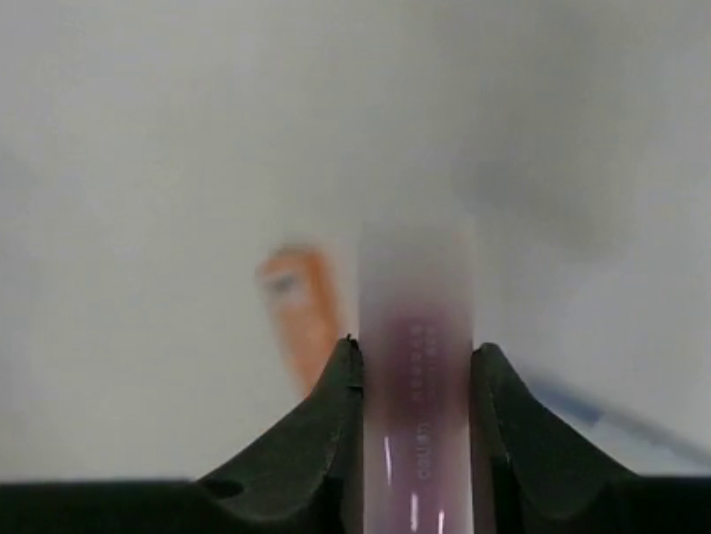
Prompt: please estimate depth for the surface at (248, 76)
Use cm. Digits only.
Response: 26.8

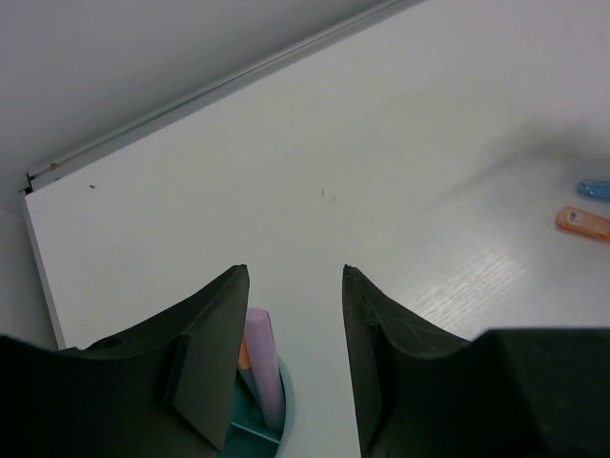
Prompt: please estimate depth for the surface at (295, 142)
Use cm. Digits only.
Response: 50.7

